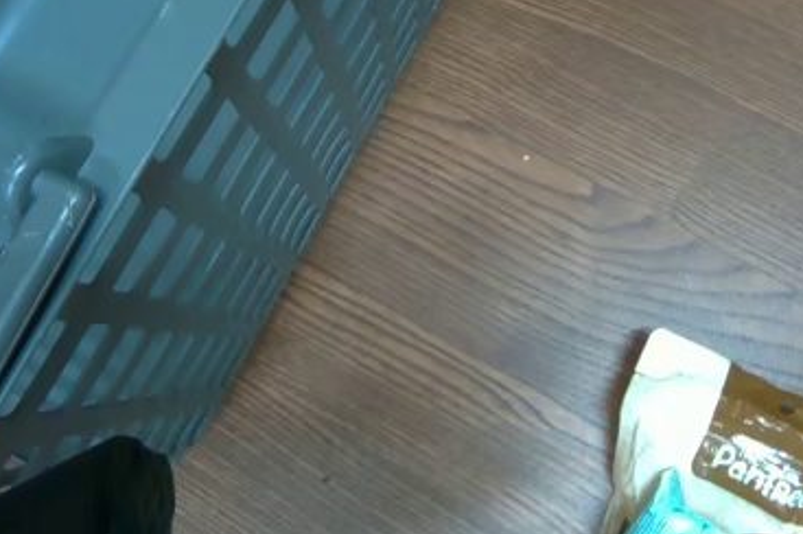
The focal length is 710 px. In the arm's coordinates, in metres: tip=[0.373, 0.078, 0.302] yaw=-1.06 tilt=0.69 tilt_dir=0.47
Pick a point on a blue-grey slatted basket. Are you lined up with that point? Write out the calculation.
Blue-grey slatted basket: pixel (119, 9)
Where the gripper would land, going straight down: (481, 415)
Error right in the image ≈ -0.219 m
Error up in the image ≈ 0.233 m
Image right, in the arm's axes = (cos(yaw), sin(yaw)) = (cos(-1.06), sin(-1.06)) = (0.489, -0.872)
Image up, in the arm's axes = (-sin(yaw), cos(yaw)) = (0.872, 0.489)
Move = error right · image right + error up · image up = -0.219 · (0.489, -0.872) + 0.233 · (0.872, 0.489) = (0.096, 0.305) m
New position = tip + move = (0.373, 0.078) + (0.096, 0.305) = (0.469, 0.383) m
Distance to move = √(0.096² + 0.305²) = 0.320 m
Lined up (within 0.02 m)? 0.320 ≥ 0.02, so no
